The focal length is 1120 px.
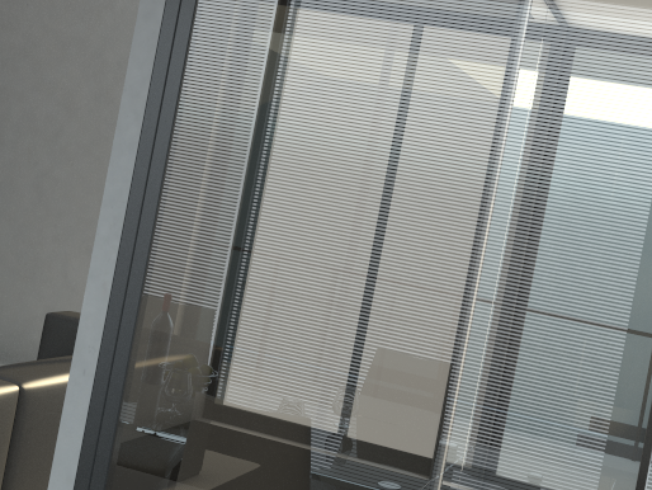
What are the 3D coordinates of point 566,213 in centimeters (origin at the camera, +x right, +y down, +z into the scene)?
(38, -5, 177)

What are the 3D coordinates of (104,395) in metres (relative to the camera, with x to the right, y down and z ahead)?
(-0.39, 0.26, 2.03)

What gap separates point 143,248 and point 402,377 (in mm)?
518

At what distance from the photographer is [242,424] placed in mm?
1947

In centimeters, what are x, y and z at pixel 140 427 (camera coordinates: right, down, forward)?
(-32, 32, 201)

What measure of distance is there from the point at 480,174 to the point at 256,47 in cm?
45

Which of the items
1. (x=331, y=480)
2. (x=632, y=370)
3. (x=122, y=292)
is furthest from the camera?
(x=122, y=292)

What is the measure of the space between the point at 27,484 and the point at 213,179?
2.63 meters

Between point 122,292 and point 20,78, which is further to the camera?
point 20,78

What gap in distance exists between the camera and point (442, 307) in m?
1.83

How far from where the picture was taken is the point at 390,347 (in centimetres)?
186

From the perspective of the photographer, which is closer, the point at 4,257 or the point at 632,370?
the point at 632,370

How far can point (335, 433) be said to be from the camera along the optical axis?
189 centimetres

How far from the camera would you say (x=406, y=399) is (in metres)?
1.85

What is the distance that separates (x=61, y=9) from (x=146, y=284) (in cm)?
572

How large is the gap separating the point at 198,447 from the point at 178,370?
0.14 meters

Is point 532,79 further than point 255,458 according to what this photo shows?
No

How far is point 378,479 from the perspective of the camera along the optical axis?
6.12ft

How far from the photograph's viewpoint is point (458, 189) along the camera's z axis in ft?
5.99

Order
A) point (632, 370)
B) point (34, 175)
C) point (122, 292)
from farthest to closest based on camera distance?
point (34, 175) > point (122, 292) > point (632, 370)

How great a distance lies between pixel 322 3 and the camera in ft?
6.26

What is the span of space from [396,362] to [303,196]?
32cm

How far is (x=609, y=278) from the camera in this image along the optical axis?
5.73 feet
